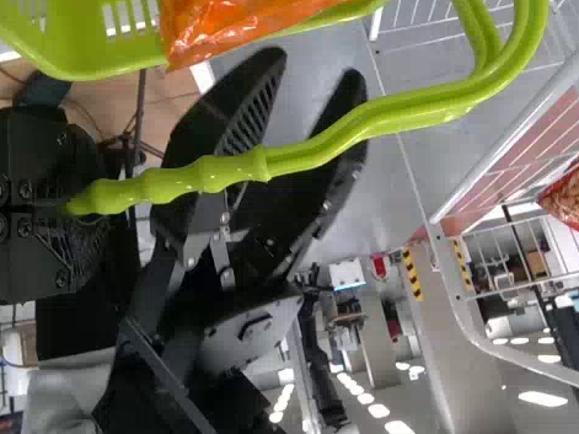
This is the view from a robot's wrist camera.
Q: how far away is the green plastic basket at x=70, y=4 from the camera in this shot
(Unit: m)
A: roughly 0.344 m
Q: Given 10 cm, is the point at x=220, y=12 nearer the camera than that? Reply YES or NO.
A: NO
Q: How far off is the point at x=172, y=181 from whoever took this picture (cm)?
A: roughly 16.0 cm
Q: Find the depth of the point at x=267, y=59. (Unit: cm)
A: roughly 20.4 cm
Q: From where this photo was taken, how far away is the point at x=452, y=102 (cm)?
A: roughly 16.2 cm
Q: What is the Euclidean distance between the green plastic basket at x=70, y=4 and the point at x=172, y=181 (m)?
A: roughly 0.264 m
